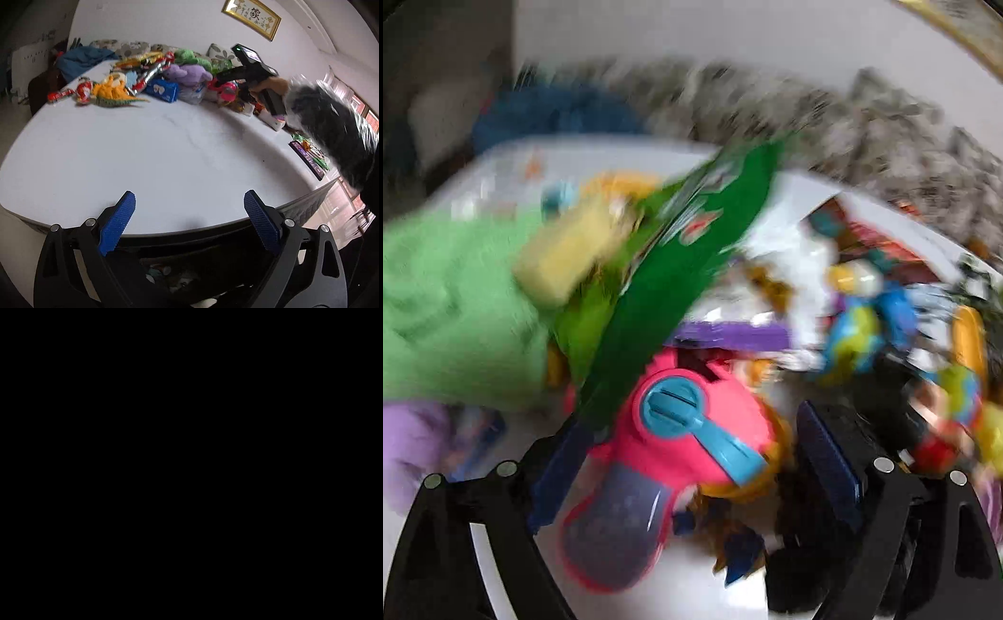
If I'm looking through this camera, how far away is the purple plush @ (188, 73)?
Approx. 29.9 cm.

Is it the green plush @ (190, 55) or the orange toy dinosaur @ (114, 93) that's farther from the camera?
The green plush.

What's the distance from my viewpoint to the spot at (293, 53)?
Approx. 171.0 cm.

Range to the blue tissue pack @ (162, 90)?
Approx. 30.3 cm.

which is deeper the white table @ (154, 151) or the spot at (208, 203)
The white table @ (154, 151).

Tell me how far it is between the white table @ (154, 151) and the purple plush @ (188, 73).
Approx. 21.2 cm.

